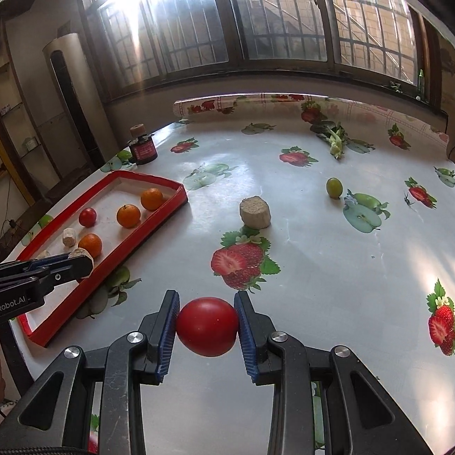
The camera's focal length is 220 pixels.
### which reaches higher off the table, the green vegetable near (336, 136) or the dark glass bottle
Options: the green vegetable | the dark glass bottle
the dark glass bottle

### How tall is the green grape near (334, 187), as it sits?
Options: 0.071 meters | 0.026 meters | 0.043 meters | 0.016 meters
0.026 meters

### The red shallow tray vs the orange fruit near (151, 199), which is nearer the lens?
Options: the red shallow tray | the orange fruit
the orange fruit

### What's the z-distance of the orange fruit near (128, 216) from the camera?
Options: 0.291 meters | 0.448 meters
0.291 meters

